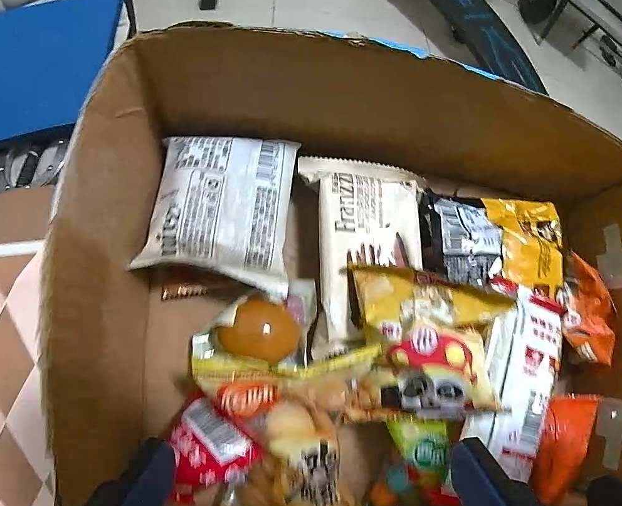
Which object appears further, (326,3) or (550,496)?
(326,3)

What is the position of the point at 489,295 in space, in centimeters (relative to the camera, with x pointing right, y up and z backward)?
(8.5, -1.7, -17.0)

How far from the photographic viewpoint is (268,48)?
0.515 ft

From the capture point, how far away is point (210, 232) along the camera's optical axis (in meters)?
0.188

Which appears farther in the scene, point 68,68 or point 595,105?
point 595,105

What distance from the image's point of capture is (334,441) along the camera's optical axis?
0.157 metres

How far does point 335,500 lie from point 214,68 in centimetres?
21.6

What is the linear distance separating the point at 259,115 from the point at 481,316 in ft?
0.516

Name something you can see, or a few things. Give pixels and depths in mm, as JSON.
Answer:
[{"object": "cream Franzzi biscuit pack", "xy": [359, 233], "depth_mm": 212}, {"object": "grey-white packet", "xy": [221, 208], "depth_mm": 192}, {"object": "yellow chip bag", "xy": [428, 340], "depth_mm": 164}, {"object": "open cardboard box", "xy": [108, 284], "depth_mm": 158}]

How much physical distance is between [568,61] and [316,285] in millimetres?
2155

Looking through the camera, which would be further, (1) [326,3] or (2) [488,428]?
(1) [326,3]

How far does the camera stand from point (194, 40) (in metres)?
0.148

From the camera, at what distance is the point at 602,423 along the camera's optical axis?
20.7 cm

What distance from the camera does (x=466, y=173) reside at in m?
0.259

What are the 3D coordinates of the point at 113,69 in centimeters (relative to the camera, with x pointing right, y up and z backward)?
(-8.3, 8.4, -13.9)

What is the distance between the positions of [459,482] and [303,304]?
0.134 m

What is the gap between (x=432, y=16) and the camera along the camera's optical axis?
1.377 m

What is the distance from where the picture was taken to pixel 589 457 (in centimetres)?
20.8
